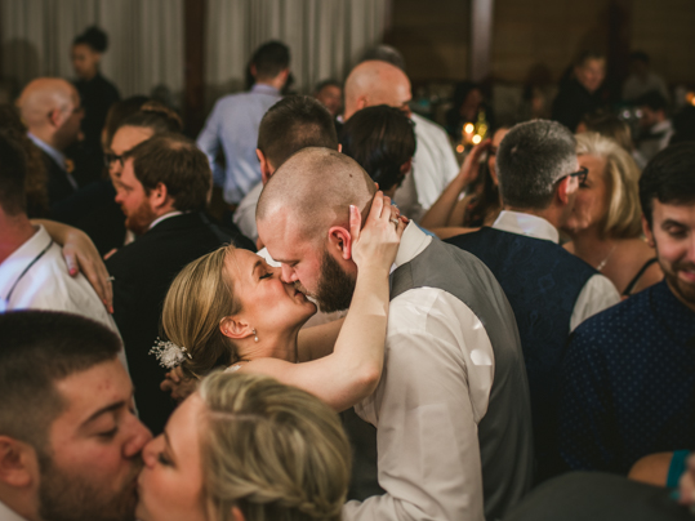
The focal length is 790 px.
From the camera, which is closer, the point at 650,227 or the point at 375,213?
the point at 375,213

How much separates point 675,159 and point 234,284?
1.04 meters

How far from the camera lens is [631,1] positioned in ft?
30.2

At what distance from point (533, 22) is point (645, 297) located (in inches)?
316

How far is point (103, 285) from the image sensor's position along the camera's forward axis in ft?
6.81

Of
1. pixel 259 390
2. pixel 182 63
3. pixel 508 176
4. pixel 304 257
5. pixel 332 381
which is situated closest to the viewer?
pixel 259 390

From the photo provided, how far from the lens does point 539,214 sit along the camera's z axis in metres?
2.43

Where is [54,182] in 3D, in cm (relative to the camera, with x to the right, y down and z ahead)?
(-144, -38, 380)

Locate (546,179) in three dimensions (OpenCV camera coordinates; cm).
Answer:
(59, -24, 239)

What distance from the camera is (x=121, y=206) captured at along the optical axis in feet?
9.98

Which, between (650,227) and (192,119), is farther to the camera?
(192,119)

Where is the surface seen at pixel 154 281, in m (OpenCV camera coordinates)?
(-0.60, 0.07, 2.43)

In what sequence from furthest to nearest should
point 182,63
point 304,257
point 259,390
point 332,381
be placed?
1. point 182,63
2. point 304,257
3. point 332,381
4. point 259,390

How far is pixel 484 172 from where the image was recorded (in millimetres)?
3171

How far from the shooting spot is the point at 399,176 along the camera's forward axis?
2674 millimetres

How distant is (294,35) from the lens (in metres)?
8.70

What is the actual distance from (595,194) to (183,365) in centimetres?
170

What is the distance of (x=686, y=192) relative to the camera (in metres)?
1.80

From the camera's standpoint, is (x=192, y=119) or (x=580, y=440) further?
(x=192, y=119)

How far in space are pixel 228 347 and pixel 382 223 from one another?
434mm

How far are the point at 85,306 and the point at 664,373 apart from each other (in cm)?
136

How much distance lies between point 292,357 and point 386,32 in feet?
25.0

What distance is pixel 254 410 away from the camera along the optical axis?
1.12 metres
